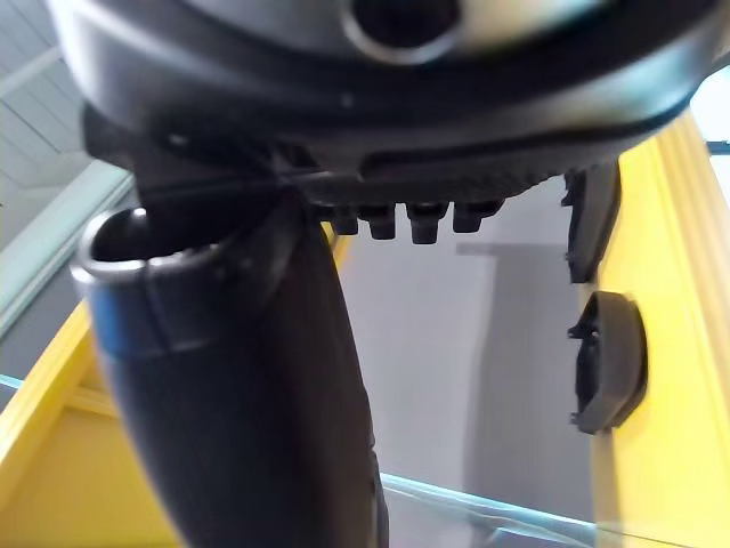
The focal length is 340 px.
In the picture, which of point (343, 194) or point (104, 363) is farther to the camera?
point (343, 194)

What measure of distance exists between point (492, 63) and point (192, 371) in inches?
2.46

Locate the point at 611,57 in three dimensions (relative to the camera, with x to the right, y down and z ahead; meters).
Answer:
(0.036, -0.033, 0.051)

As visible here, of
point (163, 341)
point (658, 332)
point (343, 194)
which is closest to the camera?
point (163, 341)

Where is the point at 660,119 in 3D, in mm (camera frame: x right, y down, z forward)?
(52, -29, 61)

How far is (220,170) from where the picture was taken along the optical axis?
0.061 metres

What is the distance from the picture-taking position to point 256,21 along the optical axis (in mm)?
51

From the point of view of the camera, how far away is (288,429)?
0.054 metres

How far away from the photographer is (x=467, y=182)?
71 millimetres

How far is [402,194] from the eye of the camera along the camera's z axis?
8.0cm

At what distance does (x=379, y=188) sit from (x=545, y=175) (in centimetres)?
3.3

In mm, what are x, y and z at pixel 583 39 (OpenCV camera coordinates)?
(31, -35, 49)

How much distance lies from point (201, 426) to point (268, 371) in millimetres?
12

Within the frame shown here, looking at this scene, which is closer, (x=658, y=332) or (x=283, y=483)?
(x=283, y=483)

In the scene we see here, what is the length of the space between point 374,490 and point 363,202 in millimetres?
73

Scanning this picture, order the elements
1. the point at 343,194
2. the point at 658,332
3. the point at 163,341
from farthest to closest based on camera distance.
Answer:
the point at 658,332 → the point at 343,194 → the point at 163,341

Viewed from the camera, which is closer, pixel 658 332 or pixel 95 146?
pixel 95 146

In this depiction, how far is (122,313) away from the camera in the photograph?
4.4 centimetres

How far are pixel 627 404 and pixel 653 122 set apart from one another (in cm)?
40.5

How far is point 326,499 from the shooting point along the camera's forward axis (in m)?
0.063

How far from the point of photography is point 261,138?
5.8 centimetres

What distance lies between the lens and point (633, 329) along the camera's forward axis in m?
0.338
